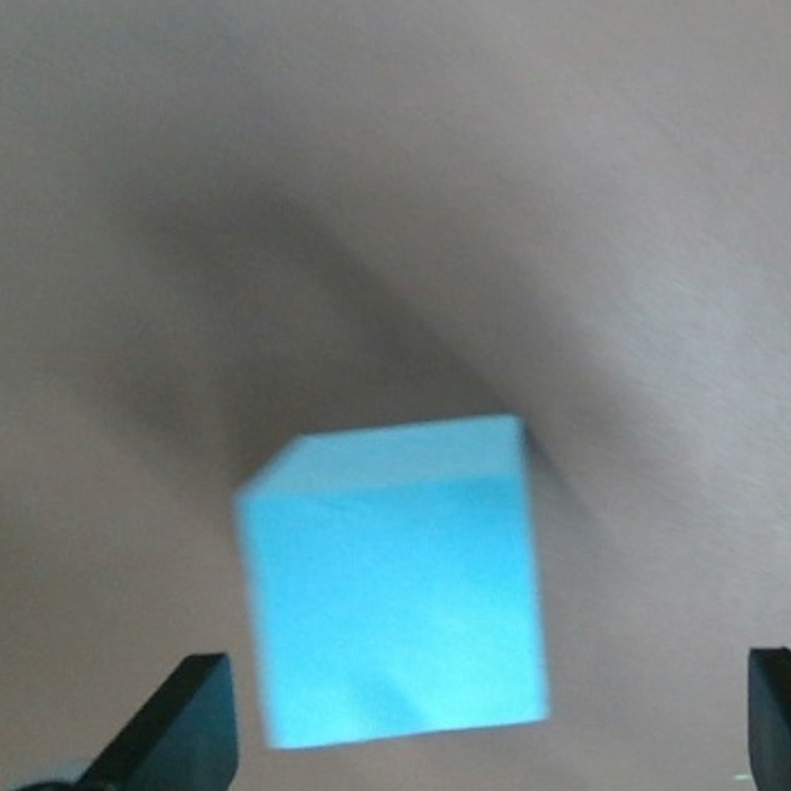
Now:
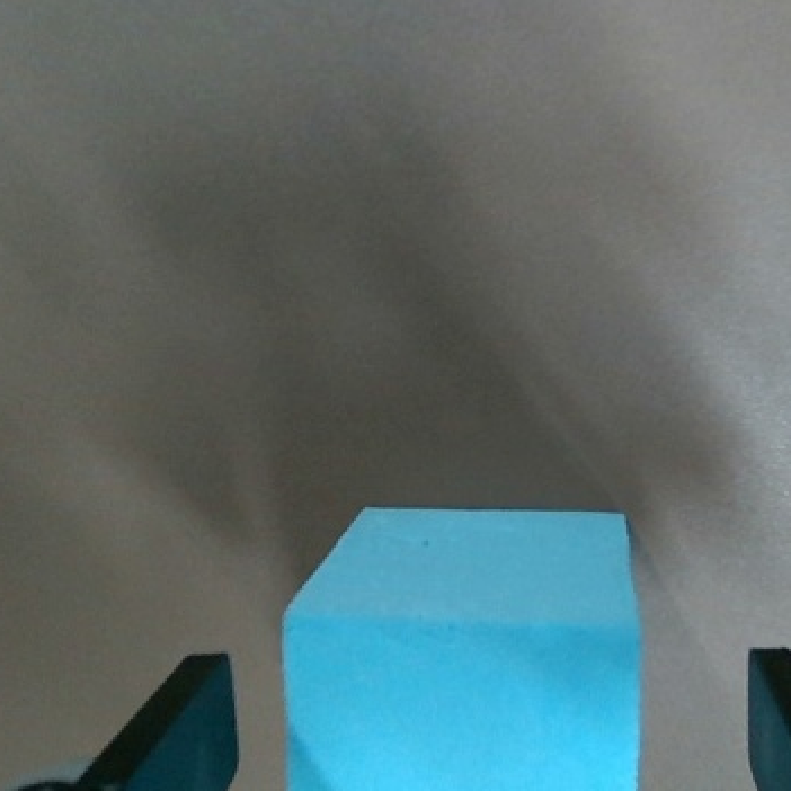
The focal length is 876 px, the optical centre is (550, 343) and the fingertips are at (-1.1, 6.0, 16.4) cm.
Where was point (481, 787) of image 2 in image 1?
[410, 617]
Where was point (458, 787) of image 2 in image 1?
[393, 619]
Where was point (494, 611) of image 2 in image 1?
[409, 479]
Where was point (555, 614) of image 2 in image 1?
[457, 473]
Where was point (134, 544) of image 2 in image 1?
[112, 502]
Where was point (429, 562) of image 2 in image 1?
[357, 462]
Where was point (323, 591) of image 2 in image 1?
[272, 486]
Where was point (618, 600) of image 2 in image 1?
[506, 461]
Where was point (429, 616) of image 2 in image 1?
[358, 487]
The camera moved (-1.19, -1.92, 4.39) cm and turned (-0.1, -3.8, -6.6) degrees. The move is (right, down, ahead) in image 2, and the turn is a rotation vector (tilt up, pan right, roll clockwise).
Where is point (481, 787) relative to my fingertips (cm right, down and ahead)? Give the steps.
Match in image 1: (410, 617)
Lens distortion: small
With the camera's turn undone = (410, 617) rotated by (0.1, 3.8, 6.6) degrees = (439, 598)
Shift in y = 598 - 787 = -189 px
Pixels from centre = 598 - 343 = 255 px
Depth = (focal length * move down - pixels from centre * move ahead) / shift = (876 * (-1.92) - 255 * 4.39) / (-189) = (-1681.92 - 1119.45) / (-189) = -2801.37 / (-189) = 14.8 cm
Right of the camera = (x - centre x) * depth / focal length = (481 - 550) * 14.8 / 876 = -1.2 cm
Down from the camera = (y - centre y) * depth / focal length = (787 - 343) * 14.8 / 876 = 7.5 cm
From the fingertips = (right, down, depth) - fingertips = (-1.2, 7.5, 14.8) - (-1.1, 6.0, 16.4) = (-0.1, 1.5, -1.6) cm
Between the fingers? maybe
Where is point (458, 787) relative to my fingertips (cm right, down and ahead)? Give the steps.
Match in image 1: (393, 619)
Lens distortion: small
With the camera's turn undone = (393, 619) rotated by (0.1, 3.8, 6.6) degrees = (422, 598)
Shift in y = 598 - 787 = -189 px
Pixels from centre = 598 - 343 = 255 px
Depth = (focal length * move down - pixels from centre * move ahead) / shift = (876 * (-1.92) - 255 * 4.39) / (-189) = (-1681.92 - 1119.45) / (-189) = -2801.37 / (-189) = 14.8 cm
Right of the camera = (x - centre x) * depth / focal length = (458 - 550) * 14.8 / 876 = -1.6 cm
Down from the camera = (y - centre y) * depth / focal length = (787 - 343) * 14.8 / 876 = 7.5 cm
From the fingertips = (right, down, depth) - fingertips = (-1.6, 7.5, 14.8) - (-1.1, 6.0, 16.4) = (-0.5, 1.5, -1.6) cm
Between the fingers? maybe
